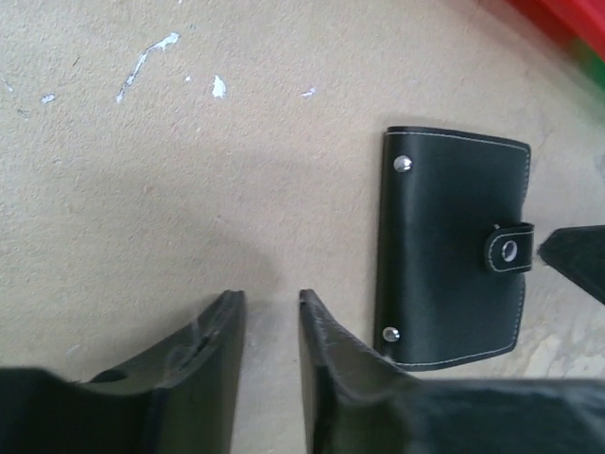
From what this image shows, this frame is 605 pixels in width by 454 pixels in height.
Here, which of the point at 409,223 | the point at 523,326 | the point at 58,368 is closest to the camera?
the point at 58,368

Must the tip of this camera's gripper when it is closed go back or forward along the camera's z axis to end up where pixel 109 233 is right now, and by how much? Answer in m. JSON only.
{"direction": "back", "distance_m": 0.018}

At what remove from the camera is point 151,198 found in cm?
13.5

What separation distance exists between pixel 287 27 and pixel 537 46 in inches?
6.20

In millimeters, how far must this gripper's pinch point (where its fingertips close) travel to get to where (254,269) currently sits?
14

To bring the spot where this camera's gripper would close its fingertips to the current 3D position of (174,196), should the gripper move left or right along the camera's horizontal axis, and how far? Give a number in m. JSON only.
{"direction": "left", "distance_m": 0.032}

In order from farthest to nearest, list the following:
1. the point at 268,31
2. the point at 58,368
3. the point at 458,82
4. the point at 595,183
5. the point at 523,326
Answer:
the point at 595,183 > the point at 523,326 > the point at 458,82 > the point at 268,31 > the point at 58,368

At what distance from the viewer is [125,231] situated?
0.431ft

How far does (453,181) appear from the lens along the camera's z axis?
0.18m

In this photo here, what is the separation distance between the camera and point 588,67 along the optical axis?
255 millimetres

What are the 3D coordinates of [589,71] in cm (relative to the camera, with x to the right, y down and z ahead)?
(17.8, -9.7, 25.6)

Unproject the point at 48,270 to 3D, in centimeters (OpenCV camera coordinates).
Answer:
(-7.8, 1.3, 12.2)

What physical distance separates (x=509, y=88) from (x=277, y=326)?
17.6 cm

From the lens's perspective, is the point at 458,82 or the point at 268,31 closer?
the point at 268,31

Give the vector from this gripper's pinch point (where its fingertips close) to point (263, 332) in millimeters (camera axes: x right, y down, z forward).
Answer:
(-4, 15, 12)

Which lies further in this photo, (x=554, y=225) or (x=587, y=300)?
(x=587, y=300)

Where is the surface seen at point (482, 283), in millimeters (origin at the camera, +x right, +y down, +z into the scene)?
(83, 26, 189)

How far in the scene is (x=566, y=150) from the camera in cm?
25.2

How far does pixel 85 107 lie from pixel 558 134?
25.2cm

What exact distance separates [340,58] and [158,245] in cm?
10.3

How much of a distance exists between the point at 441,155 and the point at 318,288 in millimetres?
76

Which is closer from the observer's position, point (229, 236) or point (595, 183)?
point (229, 236)

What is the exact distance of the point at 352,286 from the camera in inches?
7.07

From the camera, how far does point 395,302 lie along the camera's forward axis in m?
0.17

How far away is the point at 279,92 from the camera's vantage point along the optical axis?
0.15 m

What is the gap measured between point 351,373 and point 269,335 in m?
0.09

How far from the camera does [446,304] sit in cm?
18.0
